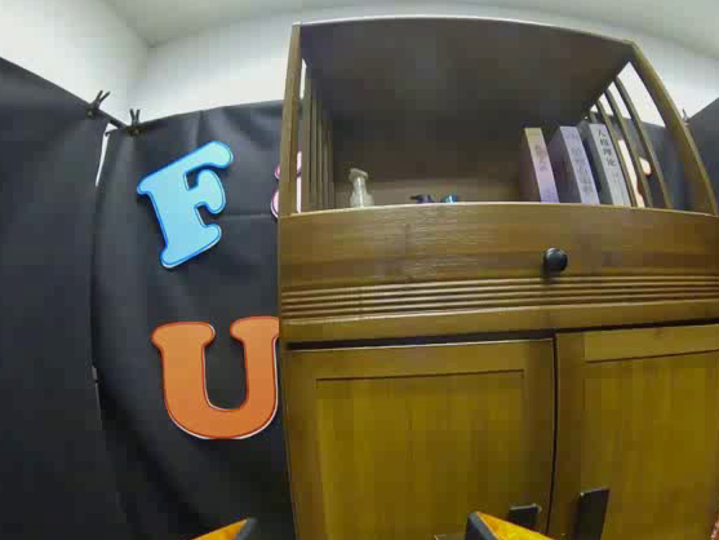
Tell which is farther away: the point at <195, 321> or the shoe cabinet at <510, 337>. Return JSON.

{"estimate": "point at <195, 321>"}

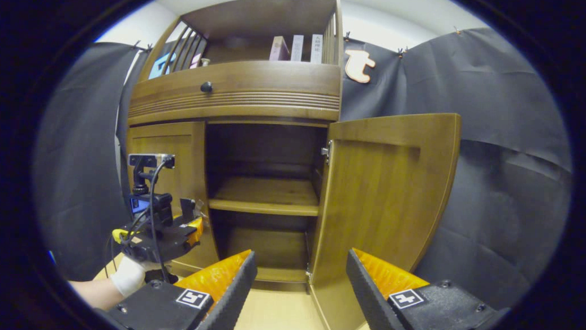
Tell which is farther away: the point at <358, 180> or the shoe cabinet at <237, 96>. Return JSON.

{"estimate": "shoe cabinet at <237, 96>"}

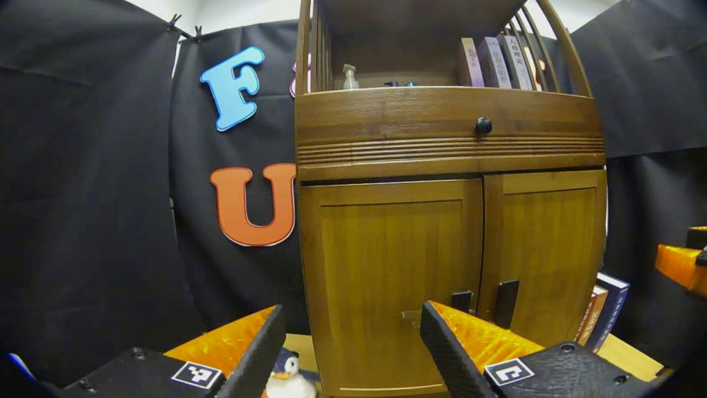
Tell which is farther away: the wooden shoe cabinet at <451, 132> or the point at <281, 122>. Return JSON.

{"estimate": "point at <281, 122>"}

